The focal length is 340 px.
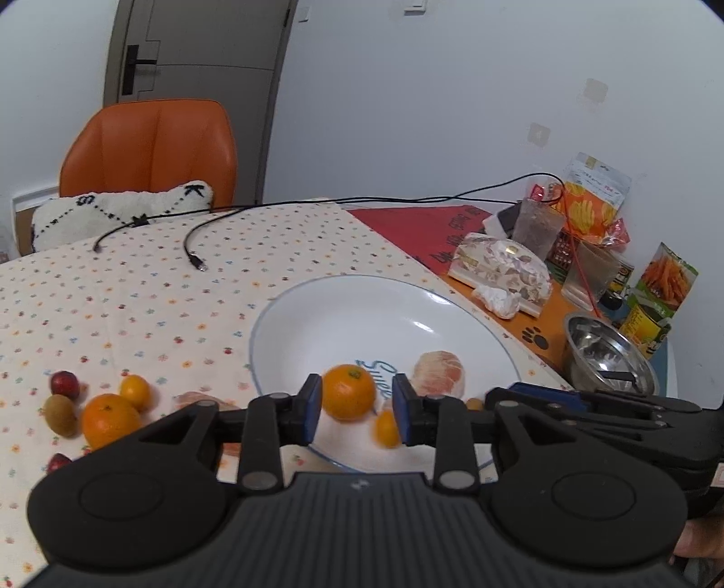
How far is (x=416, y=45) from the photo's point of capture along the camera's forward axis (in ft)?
2.77

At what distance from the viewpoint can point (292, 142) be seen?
146.6 centimetres

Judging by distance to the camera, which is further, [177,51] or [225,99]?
[225,99]

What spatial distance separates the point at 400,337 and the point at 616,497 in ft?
0.85

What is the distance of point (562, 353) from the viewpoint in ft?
1.10

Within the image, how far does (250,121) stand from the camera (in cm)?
149.1

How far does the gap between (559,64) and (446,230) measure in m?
0.56

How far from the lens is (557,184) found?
0.67 meters

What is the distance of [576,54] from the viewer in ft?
1.70

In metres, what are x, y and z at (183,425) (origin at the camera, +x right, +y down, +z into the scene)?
(-0.052, 0.036, 0.085)

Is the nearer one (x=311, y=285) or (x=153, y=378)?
(x=153, y=378)

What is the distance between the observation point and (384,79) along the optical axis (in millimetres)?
980

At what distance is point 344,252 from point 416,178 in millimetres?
686

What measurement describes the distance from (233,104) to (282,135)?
0.31 meters

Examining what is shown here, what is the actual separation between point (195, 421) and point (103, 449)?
3.0cm

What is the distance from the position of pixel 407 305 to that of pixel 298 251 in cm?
17.3

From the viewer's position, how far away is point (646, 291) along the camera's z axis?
0.53m

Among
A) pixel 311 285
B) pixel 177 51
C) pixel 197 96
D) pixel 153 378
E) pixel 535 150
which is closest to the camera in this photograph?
pixel 153 378

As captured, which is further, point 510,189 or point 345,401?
point 510,189

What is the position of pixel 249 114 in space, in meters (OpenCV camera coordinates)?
(-0.562, -0.959, 1.460)

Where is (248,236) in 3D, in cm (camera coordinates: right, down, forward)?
(-14.8, -8.8, 42.7)

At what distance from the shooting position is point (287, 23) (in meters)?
1.24

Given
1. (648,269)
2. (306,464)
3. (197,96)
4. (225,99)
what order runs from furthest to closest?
(225,99)
(197,96)
(648,269)
(306,464)
